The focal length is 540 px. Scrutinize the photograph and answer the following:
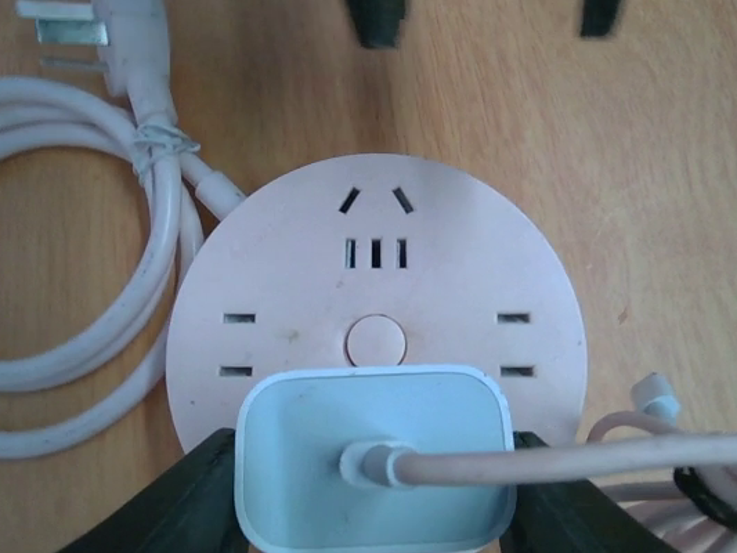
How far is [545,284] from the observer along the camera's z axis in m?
0.132

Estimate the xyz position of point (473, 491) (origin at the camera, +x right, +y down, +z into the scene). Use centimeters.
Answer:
(1.6, 3.2, 8.1)

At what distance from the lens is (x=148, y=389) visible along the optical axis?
15.2 cm

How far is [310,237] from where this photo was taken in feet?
0.445

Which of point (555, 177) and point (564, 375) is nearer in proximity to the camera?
point (564, 375)

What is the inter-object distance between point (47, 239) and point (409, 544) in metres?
0.146

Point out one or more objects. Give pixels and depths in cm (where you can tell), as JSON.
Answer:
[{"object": "thick white cord", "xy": [130, 304]}, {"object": "table", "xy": [710, 191], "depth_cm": 16.9}, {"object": "socket", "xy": [375, 260], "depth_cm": 13.5}]

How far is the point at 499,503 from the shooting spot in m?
0.080

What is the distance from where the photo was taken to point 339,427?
0.084 m

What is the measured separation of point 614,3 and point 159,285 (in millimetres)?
126

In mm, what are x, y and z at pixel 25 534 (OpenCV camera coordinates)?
(-92, 69, 146)

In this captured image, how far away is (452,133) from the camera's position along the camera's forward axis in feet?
0.574

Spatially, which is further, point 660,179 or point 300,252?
point 660,179

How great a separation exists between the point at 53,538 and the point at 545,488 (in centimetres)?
13.8

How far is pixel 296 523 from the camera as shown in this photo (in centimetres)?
8.0

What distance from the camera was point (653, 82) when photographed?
179 millimetres

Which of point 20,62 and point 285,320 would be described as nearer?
point 285,320

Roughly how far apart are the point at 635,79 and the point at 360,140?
0.095m
